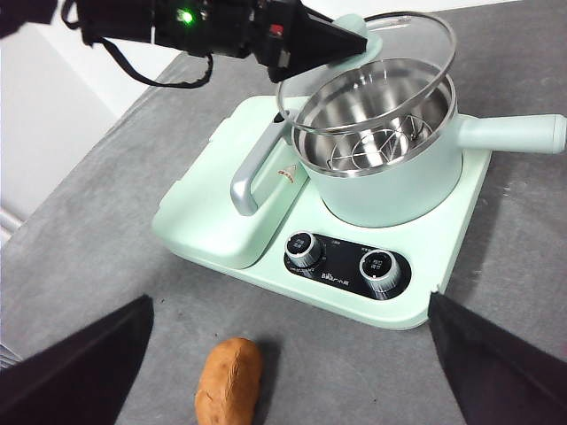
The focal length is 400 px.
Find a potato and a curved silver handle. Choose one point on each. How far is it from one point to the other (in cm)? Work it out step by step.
Potato: pixel (229, 382), depth ≈ 37.1 cm
Curved silver handle: pixel (241, 185), depth ≈ 42.3 cm
Gap in the image plane ≈ 18.7 cm
Depth gap = 42.3 - 37.1 = 5.2 cm
Total distance = √(gap in the image plane² + depth gap²) = √(18.7² + 5.2²) = 19.4 cm
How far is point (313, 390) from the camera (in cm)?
38.3
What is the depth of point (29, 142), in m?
1.483
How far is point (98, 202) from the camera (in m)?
0.758
